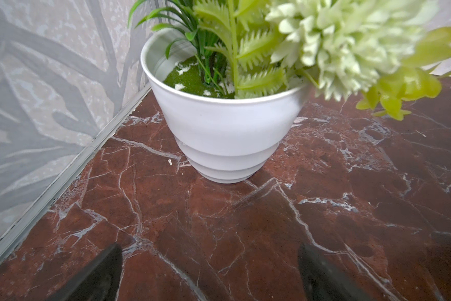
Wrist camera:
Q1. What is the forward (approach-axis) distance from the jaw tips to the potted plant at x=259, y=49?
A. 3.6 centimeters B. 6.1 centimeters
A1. A

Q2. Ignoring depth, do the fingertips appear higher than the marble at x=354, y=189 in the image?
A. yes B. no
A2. B

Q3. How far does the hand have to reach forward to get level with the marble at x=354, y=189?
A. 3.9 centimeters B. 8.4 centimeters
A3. B

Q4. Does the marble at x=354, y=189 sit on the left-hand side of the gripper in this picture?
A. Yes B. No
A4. B

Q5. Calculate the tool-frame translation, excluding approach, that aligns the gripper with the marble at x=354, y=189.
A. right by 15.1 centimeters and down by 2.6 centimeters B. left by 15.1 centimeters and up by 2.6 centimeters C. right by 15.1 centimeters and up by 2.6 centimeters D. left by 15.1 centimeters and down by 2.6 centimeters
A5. A

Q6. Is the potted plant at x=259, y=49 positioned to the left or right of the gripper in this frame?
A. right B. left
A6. A

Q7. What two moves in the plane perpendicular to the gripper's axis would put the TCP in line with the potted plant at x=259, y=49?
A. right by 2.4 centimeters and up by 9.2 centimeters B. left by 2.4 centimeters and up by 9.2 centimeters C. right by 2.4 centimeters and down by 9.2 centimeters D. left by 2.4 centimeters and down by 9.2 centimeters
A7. A

